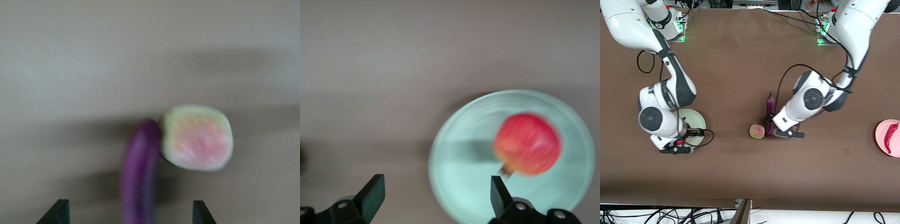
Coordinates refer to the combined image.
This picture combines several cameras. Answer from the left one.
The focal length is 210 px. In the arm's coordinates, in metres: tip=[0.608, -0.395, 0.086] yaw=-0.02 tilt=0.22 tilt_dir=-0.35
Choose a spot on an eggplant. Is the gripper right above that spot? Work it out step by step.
Eggplant: at (139, 182)
Going straight down, the gripper lands at: (123, 173)
Offset right in the image ≈ 0.016 m
Offset up in the image ≈ -0.007 m
Image right, in the arm's axes = (cos(yaw), sin(yaw)) = (cos(-0.02), sin(-0.02)) = (1.000, -0.020)
Image up, in the arm's axes = (-sin(yaw), cos(yaw)) = (0.020, 1.000)
Move = offset right · image right + offset up · image up = 0.016 · (1.000, -0.020) + (-0.007) · (0.020, 1.000) = (0.016, -0.007) m
Goal = tip + move = (0.608, -0.395) + (0.016, -0.007) = (0.624, -0.402) m
Length of the move = √(0.016² + (-0.007)²) = 0.017 m
Lined up (within 0.02 m)? 0.017 < 0.02, so yes
